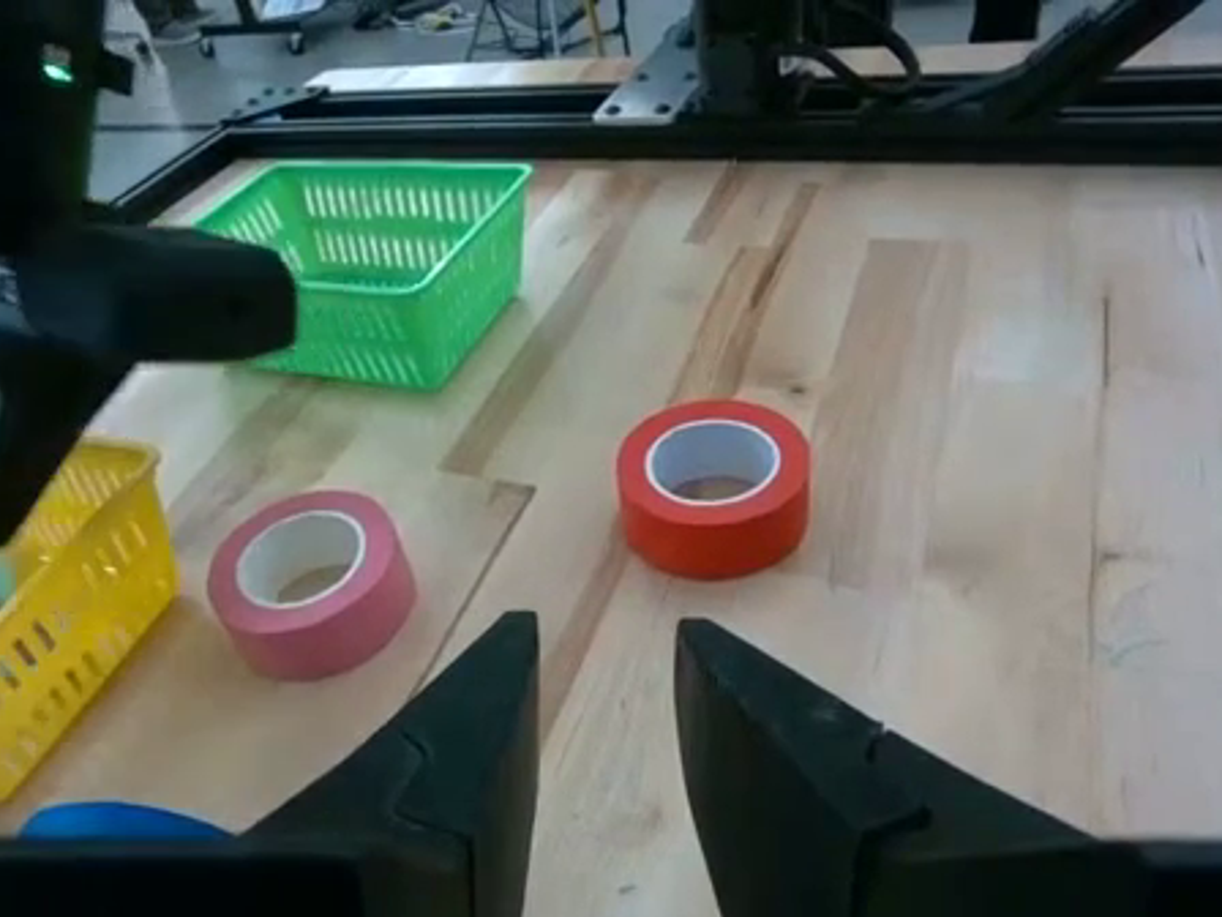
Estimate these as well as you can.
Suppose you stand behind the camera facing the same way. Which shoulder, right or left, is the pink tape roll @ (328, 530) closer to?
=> left
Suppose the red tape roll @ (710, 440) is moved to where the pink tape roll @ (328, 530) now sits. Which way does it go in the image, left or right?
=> left
